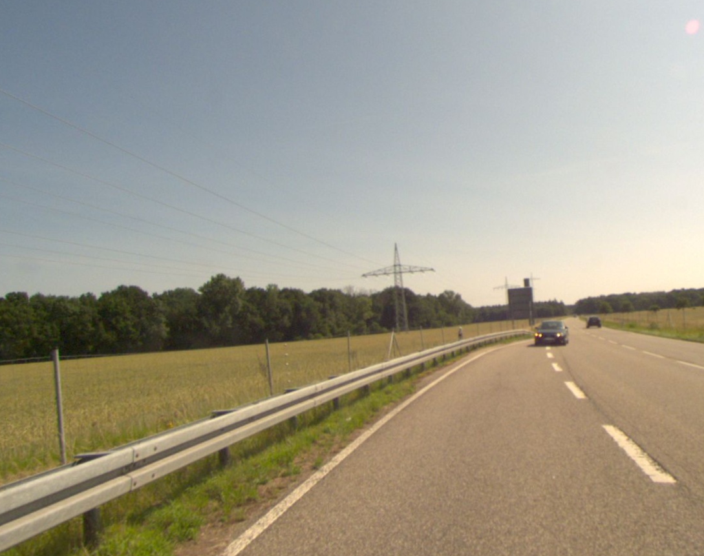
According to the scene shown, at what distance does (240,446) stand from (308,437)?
2.79 metres

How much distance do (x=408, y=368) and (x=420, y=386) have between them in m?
0.83

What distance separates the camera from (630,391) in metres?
11.6

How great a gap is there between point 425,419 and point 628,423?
3.39 m

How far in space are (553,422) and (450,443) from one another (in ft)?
6.54

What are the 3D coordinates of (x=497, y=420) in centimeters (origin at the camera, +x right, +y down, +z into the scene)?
(245, 236, 938)

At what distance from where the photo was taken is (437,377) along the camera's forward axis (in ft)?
56.1

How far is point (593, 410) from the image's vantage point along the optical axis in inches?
381

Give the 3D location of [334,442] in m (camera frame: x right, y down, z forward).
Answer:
(-0.16, 2.28, 8.32)

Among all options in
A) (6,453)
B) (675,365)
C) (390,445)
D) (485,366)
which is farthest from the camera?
(485,366)

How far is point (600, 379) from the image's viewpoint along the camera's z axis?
46.1 ft

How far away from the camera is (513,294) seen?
5973 cm

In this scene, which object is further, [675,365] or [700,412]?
[675,365]

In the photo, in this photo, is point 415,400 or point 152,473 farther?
point 415,400

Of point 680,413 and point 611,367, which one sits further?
point 611,367

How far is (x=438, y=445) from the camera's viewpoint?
7766mm

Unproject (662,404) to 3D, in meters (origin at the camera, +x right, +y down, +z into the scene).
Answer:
(5.75, 2.31, 9.74)

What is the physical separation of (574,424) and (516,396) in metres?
3.46

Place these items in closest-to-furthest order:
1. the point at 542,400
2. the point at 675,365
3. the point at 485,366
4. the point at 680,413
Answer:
the point at 680,413 → the point at 542,400 → the point at 675,365 → the point at 485,366

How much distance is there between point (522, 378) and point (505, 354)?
10.3m

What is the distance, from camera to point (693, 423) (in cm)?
795

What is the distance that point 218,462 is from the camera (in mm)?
5700

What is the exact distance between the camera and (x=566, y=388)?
12.8 metres
